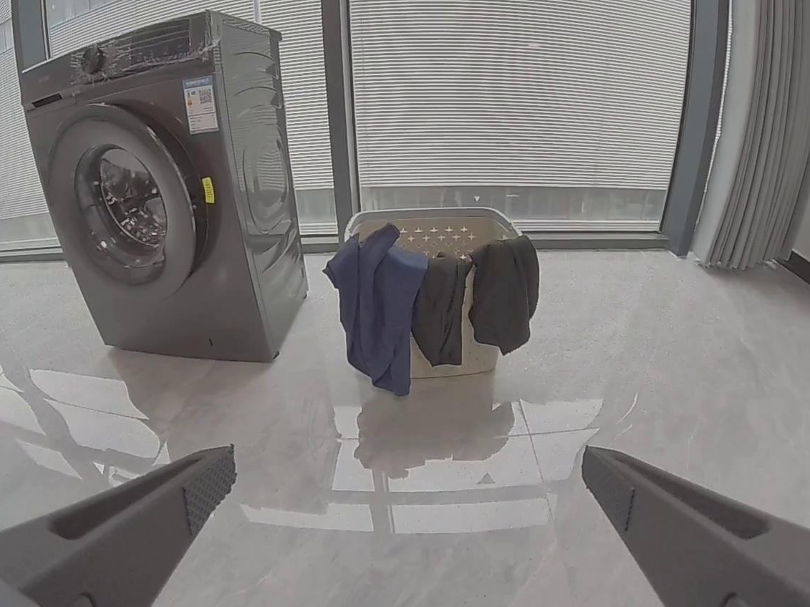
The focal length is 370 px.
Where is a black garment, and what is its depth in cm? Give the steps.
Position in the image: (505, 266)
Opposite edges: (502, 352), (506, 239)
Span in the image = sqrt((506 - 502)^2 + (352 - 239)^2) = 113 px
Real span: about 23.0 cm
Depth = focal length * real span / span in the image = 370 * 23.0 / 113 = 75.3 cm
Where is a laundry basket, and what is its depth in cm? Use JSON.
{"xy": [429, 232], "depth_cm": 96.5}
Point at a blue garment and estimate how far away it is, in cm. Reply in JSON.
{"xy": [377, 278], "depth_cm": 69.5}
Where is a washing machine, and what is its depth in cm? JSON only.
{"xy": [157, 129], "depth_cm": 63.6}
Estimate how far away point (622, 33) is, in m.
1.197
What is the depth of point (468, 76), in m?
1.311
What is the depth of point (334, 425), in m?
0.761
